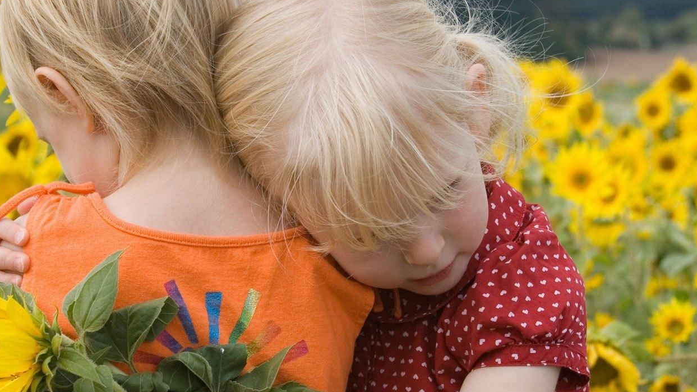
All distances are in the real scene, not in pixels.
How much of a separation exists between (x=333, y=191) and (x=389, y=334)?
0.29 meters

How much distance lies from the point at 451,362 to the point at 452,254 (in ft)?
0.48

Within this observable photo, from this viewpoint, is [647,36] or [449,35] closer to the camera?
[449,35]

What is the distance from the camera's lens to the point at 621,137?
10.8 feet

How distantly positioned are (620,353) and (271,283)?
682mm

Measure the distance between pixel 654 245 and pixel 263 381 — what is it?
5.50ft

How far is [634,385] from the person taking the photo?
1543 mm

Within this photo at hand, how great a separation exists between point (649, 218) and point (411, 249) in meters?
2.08

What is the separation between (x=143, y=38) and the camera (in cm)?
112

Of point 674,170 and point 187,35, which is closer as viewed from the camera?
point 187,35

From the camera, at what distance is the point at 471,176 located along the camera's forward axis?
3.64 feet

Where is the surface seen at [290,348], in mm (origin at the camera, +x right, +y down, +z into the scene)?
(-61, 161, 1084)

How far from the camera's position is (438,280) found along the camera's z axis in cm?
113

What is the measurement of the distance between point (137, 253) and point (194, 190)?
11 centimetres

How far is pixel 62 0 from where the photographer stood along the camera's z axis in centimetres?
112

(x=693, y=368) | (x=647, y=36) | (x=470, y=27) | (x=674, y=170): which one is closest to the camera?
(x=470, y=27)

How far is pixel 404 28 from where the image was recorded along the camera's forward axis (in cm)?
111

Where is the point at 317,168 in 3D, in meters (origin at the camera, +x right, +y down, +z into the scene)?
(-0.03, -0.03, 1.04)

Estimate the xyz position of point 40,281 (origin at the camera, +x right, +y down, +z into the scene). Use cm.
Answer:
(-31, 8, 103)

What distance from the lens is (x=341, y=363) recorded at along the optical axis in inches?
45.8

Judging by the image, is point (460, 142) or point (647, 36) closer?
point (460, 142)

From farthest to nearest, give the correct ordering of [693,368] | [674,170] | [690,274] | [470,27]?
1. [674,170]
2. [690,274]
3. [693,368]
4. [470,27]

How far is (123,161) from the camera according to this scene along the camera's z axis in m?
1.14
